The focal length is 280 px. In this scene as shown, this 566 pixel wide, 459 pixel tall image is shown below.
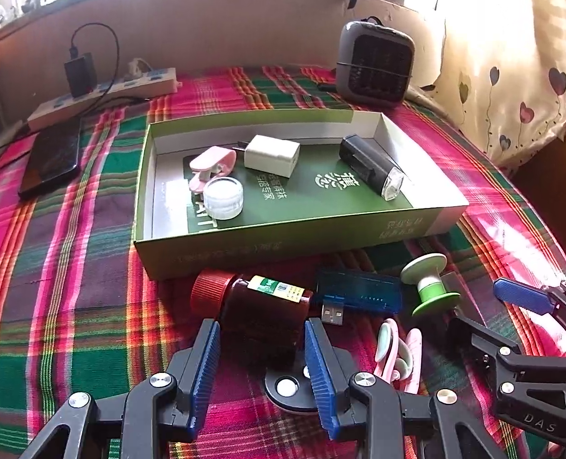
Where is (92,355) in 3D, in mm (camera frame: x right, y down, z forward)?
(-104, 68, 116)

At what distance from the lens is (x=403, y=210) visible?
0.169 meters

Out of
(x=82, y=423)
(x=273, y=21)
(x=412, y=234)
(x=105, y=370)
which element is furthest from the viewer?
(x=273, y=21)

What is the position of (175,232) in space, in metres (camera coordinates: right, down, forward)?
(-0.071, 0.001, 0.176)

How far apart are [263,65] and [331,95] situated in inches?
6.69

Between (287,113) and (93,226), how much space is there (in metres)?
0.197

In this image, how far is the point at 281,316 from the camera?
123 mm

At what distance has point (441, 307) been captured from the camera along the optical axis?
0.471 ft

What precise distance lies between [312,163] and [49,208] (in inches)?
9.63

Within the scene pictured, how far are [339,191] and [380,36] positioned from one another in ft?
0.900

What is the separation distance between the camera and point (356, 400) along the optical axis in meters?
0.071

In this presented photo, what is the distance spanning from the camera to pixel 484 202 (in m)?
0.262

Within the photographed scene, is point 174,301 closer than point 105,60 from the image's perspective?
Yes

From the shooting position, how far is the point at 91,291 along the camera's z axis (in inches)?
5.57

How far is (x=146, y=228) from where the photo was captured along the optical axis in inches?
6.19

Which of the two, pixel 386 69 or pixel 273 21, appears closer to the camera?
pixel 386 69

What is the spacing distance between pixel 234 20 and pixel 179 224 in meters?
0.433

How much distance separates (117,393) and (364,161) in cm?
24.2

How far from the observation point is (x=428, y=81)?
0.515 metres

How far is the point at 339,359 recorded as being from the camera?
0.291 feet

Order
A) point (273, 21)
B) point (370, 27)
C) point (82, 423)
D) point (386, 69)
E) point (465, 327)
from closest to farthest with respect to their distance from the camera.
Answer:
point (82, 423)
point (465, 327)
point (370, 27)
point (386, 69)
point (273, 21)

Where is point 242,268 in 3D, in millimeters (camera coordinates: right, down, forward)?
(-24, 23, 164)
